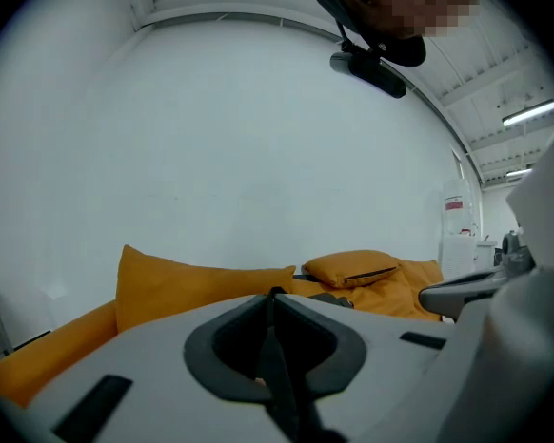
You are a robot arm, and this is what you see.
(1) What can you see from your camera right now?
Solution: I see a pale table surface with my dark gripper over it, orange cushions behind it, and a large white wall in a room with ceiling lights.
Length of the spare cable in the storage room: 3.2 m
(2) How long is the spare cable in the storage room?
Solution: 3.2 m
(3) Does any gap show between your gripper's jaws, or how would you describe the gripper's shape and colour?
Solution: Dark, with angular linkages
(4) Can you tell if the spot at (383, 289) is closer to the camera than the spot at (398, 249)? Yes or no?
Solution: yes
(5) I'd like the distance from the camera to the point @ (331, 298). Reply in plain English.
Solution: The point @ (331, 298) sits about 11.6 inches away.
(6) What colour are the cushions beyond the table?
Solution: The cushions are orange.
